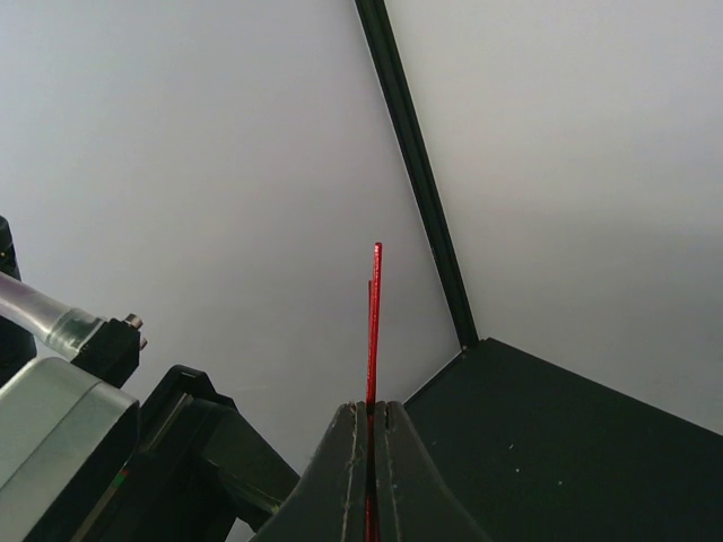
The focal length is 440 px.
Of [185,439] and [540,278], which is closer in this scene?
[185,439]

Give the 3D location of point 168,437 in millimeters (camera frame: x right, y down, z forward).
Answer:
(-64, 57, 150)

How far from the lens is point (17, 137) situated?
1.510ft

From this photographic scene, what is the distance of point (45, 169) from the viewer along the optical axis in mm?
480

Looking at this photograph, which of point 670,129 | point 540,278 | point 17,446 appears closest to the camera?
point 17,446

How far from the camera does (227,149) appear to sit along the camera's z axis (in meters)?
0.584

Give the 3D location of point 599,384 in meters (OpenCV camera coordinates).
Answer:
(0.392, 0.181, 0.709)

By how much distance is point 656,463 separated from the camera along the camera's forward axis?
0.579 m

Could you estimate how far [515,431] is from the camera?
2.274 ft

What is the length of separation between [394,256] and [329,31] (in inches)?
14.62

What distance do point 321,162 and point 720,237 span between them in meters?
0.498

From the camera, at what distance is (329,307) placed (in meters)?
0.732

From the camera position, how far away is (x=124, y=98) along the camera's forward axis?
507mm

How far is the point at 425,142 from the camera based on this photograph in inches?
28.74

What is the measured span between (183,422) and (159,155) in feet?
1.541

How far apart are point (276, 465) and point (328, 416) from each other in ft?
2.156

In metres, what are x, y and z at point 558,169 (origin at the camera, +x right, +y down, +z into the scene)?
(0.256, -0.130, 0.559)

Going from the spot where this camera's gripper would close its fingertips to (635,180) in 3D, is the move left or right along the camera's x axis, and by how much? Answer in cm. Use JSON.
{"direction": "right", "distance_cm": 30.9}

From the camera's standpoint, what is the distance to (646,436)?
613 millimetres

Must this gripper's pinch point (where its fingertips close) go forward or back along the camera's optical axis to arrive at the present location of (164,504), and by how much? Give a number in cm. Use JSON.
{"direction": "forward", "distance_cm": 4.4}

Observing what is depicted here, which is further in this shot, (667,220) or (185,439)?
(667,220)

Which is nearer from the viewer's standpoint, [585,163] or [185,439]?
[185,439]

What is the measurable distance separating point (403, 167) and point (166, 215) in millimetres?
392

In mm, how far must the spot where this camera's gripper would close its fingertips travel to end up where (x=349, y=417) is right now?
15

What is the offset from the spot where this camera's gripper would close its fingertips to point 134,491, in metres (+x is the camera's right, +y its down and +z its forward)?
(-0.071, 0.035, 0.040)

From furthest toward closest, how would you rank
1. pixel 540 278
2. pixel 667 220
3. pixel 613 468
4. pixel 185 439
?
pixel 540 278 > pixel 613 468 > pixel 667 220 > pixel 185 439

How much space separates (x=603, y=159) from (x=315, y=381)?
1.743 ft
